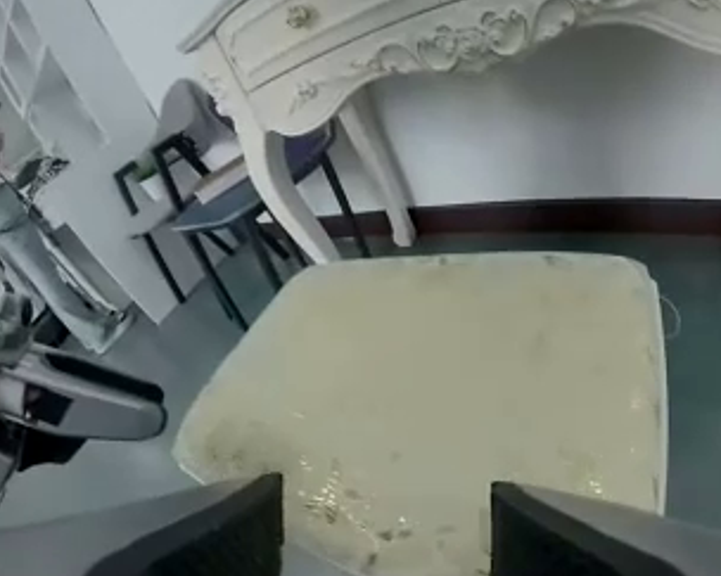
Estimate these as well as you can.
What's the camera's distance to the point at (148, 119), in inches? Format: JSON
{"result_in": 54.8}
Distance of the point at (205, 240) from the lens, in inches? Format: JSON
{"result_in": 63.3}
The point at (295, 77): more than 40 inches from the lens or not? Format: JSON
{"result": false}
How far from the camera would you say the point at (492, 62) is, in inches? Format: JSON
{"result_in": 14.5}
